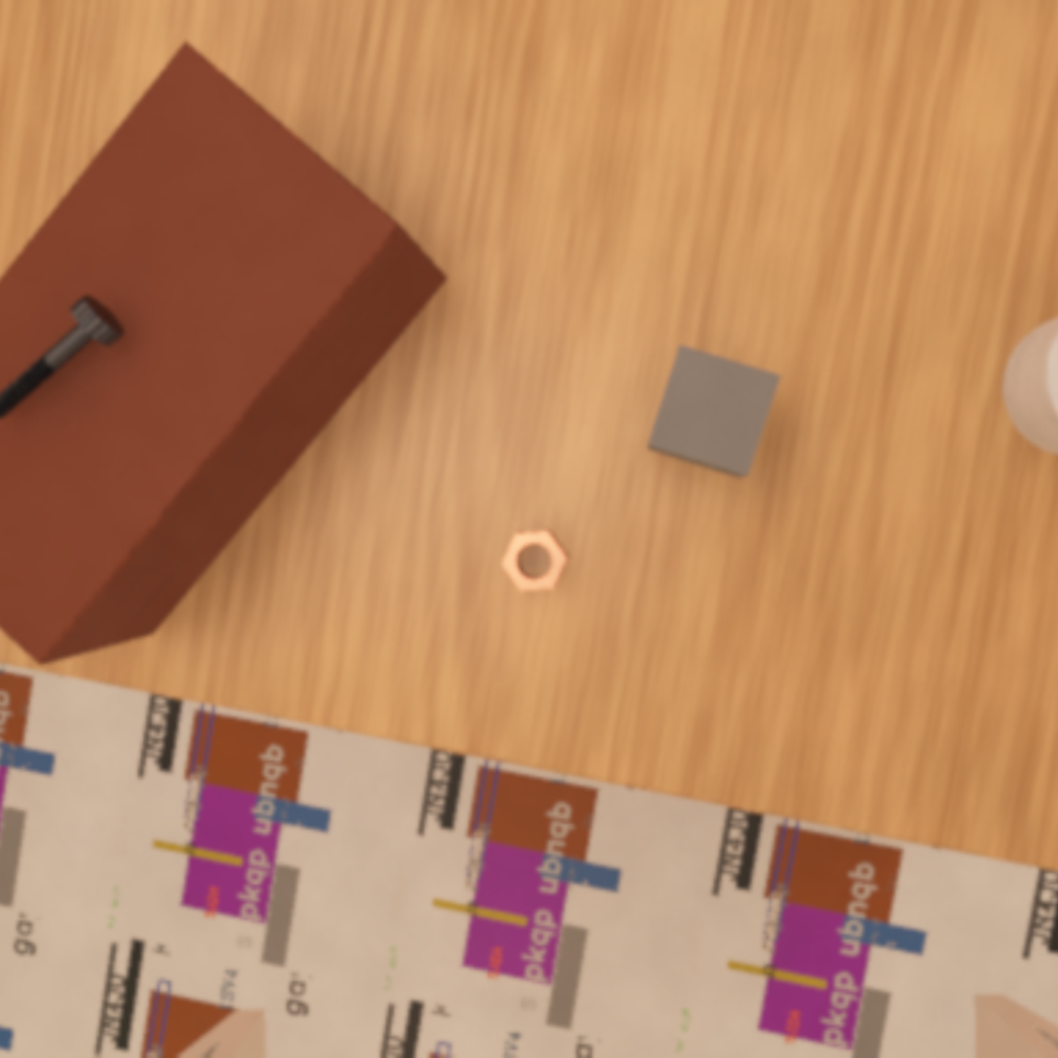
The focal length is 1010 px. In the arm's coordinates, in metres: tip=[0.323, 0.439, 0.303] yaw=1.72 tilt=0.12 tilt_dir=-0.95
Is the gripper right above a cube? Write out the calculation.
Cube: at (712, 411)
Where the gripper would land: (636, 710)
Error right in the image ≈ 0.025 m
Error up in the image ≈ 0.100 m
Image right, in the arm's axes = (cos(yaw), sin(yaw)) = (cos(1.72), sin(1.72)) = (-0.149, 0.989)
Image up, in the arm's axes = (-sin(yaw), cos(yaw)) = (-0.989, -0.149)
Move = error right × image right + error up × image up = 0.025 × (-0.149, 0.989) + 0.100 × (-0.989, -0.149) = (-0.103, 0.010) m
New position = tip + move = (0.323, 0.439) + (-0.103, 0.010) = (0.220, 0.449) m
Length of the move = √((-0.103)² + 0.010²) = 0.103 m
Lined up (within 0.02 m)? 0.103 ≥ 0.02, so no
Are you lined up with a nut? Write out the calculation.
Nut: at (516, 560)
Where the gripper would land: (636, 710)
Error right in the image ≈ -0.040 m
Error up in the image ≈ 0.054 m
Image right, in the arm's axes = (cos(yaw), sin(yaw)) = (cos(1.72), sin(1.72)) = (-0.149, 0.989)
Image up, in the arm's axes = (-sin(yaw), cos(yaw)) = (-0.989, -0.149)
Move = error right × image right + error up × image up = -0.040 × (-0.149, 0.989) + 0.054 × (-0.989, -0.149) = (-0.047, -0.048) m
New position = tip + move = (0.323, 0.439) + (-0.047, -0.048) = (0.276, 0.391) m
Length of the move = √((-0.047)² + (-0.048)²) = 0.067 m
Lined up (within 0.02 m)? 0.067 ≥ 0.02, so no
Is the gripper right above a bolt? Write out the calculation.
Bolt: at (59, 354)
Where the gripper would land: (636, 710)
Error right in the image ≈ -0.159 m
Error up in the image ≈ 0.118 m
Image right, in the arm's axes = (cos(yaw), sin(yaw)) = (cos(1.72), sin(1.72)) = (-0.149, 0.989)
Image up, in the arm's axes = (-sin(yaw), cos(yaw)) = (-0.989, -0.149)
Move = error right × image right + error up × image up = -0.159 × (-0.149, 0.989) + 0.118 × (-0.989, -0.149) = (-0.093, -0.175) m
New position = tip + move = (0.323, 0.439) + (-0.093, -0.175) = (0.230, 0.264) m
Length of the move = √((-0.093)² + (-0.175)²) = 0.198 m
Lined up (within 0.02 m)? 0.198 ≥ 0.02, so no
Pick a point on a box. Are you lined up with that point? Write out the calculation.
Box: at (166, 406)
Where the gripper would land: (636, 710)
Error right in the image ≈ -0.133 m
Error up in the image ≈ 0.103 m
Image right, in the arm's axes = (cos(yaw), sin(yaw)) = (cos(1.72), sin(1.72)) = (-0.149, 0.989)
Image up, in the arm's axes = (-sin(yaw), cos(yaw)) = (-0.989, -0.149)
Move = error right × image right + error up × image up = -0.133 × (-0.149, 0.989) + 0.103 × (-0.989, -0.149) = (-0.082, -0.147) m
New position = tip + move = (0.323, 0.439) + (-0.082, -0.147) = (0.241, 0.292) m
Length of the move = √((-0.082)² + (-0.147)²) = 0.168 m
Lined up (within 0.02 m)? 0.168 ≥ 0.02, so no
